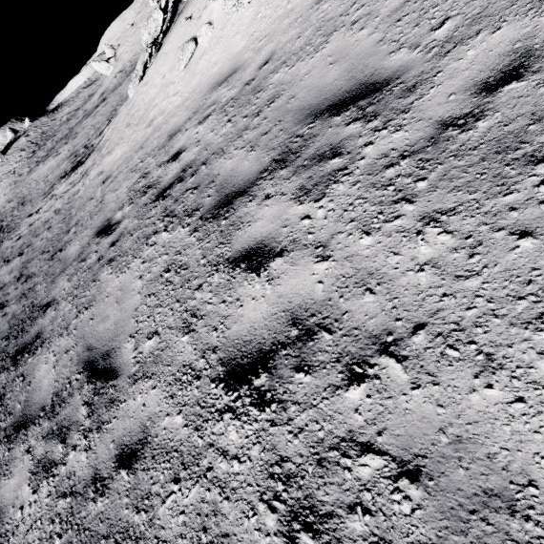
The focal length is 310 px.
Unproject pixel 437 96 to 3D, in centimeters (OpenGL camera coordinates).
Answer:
(133, 140, -246)

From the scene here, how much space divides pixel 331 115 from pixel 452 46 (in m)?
1.14

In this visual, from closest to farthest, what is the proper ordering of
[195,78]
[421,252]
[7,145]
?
[421,252]
[195,78]
[7,145]

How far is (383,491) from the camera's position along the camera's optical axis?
57.0 inches

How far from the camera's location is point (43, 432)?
3.66 m

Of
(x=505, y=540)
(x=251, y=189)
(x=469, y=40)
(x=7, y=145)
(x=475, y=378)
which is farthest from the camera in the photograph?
(x=7, y=145)

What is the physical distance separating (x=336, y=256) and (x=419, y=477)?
4.67 ft

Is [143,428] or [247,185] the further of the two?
[247,185]

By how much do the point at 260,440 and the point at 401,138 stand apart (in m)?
2.51

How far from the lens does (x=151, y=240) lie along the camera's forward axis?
450 cm

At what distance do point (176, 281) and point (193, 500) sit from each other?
7.08 feet

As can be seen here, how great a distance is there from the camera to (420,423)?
149 cm

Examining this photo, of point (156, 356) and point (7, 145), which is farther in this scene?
point (7, 145)

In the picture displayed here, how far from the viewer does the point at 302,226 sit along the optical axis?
270 cm

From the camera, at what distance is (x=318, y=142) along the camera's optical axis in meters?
3.18

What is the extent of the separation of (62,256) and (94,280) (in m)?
3.93

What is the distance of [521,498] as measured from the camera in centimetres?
118

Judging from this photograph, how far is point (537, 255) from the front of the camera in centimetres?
154

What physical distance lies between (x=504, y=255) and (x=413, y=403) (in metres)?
0.93

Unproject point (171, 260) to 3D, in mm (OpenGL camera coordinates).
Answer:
(-1263, 146, -3852)

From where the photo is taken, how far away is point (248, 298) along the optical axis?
267 cm

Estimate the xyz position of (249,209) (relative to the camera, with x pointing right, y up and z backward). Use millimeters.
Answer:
(-242, 678, -3342)

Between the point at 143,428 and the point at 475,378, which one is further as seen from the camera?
the point at 143,428
